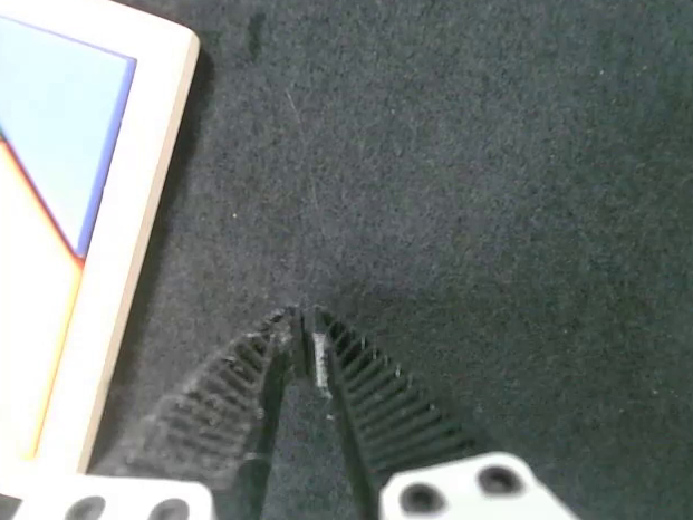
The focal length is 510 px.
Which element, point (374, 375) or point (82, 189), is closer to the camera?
point (374, 375)

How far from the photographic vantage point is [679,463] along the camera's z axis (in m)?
0.150

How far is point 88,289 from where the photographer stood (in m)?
0.131

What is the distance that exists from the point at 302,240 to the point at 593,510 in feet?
0.379

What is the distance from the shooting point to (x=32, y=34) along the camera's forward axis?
122 millimetres

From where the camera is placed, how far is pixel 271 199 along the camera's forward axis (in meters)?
0.133

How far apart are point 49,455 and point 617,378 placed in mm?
157

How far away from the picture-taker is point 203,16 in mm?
127

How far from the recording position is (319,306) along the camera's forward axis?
0.137m

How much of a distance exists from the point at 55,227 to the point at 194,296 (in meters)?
0.038

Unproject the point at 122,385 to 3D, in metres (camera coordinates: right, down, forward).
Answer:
(-0.060, 0.034, 0.136)

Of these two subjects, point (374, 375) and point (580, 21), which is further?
point (580, 21)

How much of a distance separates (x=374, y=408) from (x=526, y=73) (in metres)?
0.096

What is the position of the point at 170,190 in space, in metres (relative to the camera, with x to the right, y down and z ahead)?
(-0.046, -0.018, 0.131)

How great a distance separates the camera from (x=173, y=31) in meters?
0.123

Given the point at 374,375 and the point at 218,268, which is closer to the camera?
the point at 374,375

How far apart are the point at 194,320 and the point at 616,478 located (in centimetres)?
12.9

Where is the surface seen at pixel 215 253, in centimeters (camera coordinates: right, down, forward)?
(-3.5, -0.2, 13.4)

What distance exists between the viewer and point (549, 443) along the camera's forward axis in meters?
0.147

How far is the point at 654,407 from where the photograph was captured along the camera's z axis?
0.147 meters

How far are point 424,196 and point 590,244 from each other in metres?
0.048
